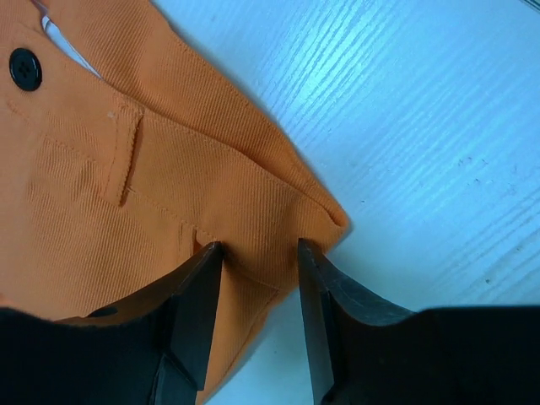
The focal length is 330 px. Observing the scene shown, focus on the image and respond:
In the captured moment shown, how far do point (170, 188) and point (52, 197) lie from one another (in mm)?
72

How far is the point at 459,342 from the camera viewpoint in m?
0.031

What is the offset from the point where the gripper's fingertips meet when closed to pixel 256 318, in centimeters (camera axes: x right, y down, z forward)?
(-0.2, 3.3, 0.3)

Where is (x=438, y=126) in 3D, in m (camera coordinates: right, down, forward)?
(0.063, -0.030, 0.124)

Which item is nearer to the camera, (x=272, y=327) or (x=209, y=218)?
(x=209, y=218)

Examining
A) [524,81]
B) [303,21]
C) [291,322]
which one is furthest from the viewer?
[291,322]

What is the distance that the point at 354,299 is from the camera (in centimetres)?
8.2

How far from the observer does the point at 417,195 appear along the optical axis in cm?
13.2

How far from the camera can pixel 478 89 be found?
11.7cm

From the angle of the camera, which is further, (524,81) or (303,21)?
(303,21)

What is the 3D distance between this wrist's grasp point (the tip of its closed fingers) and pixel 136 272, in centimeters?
6.6

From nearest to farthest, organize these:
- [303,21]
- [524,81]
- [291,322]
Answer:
[524,81], [303,21], [291,322]

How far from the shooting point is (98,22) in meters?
0.146

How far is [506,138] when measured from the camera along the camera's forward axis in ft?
0.383

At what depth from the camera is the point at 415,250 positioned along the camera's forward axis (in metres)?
0.136

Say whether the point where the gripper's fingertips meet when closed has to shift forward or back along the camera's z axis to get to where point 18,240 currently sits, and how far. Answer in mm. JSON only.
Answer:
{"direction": "forward", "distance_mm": 38}

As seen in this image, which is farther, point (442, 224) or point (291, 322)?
point (291, 322)

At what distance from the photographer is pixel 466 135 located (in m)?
0.121

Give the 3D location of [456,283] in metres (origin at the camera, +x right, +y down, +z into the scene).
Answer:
(0.074, 0.031, 0.132)

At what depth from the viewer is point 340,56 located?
0.437 feet

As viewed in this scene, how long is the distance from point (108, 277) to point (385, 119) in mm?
150

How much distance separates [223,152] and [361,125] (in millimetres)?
58

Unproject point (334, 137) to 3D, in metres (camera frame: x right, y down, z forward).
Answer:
(0.027, -0.029, 0.141)

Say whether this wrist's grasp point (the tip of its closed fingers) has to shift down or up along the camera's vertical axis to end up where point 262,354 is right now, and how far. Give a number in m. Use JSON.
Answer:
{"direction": "down", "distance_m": 0.060}

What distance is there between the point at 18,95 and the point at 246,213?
142 mm

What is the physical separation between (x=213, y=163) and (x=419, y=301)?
0.105 metres

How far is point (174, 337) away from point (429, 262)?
4.11 inches
